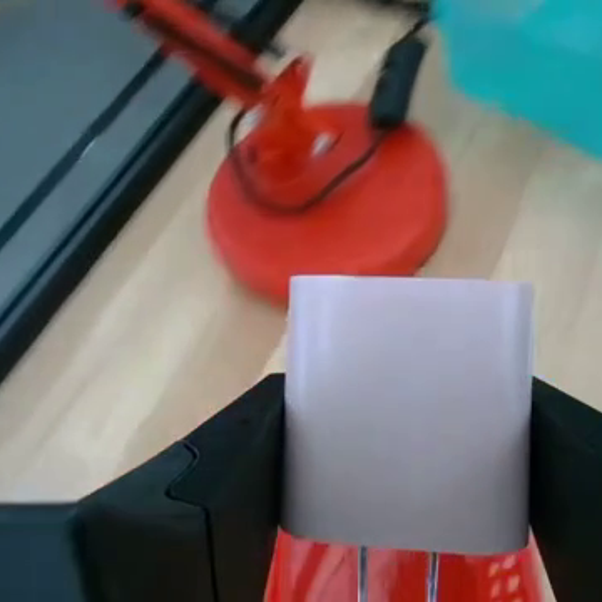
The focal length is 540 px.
Operator: For a 4.8 cm opening, is the pale pink cube seen at [410, 410] narrow enough?
Robot: yes
Operator: In this picture, how far from the camera is the pale pink cube seen at [410, 410]?
Robot: 8 cm
